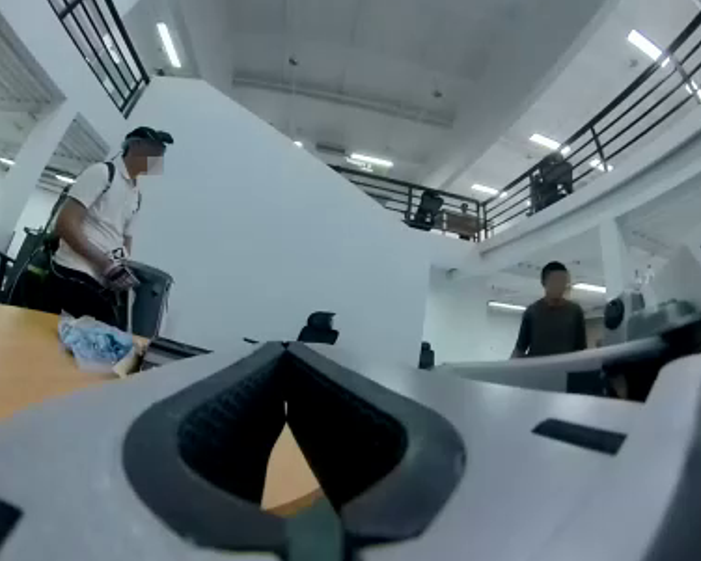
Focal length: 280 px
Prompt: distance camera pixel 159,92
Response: 2.53 metres

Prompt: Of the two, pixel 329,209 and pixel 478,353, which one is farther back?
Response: pixel 478,353

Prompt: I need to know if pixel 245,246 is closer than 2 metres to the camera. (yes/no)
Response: no

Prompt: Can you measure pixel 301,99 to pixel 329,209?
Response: 4.29 metres

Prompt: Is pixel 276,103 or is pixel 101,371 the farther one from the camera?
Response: pixel 276,103

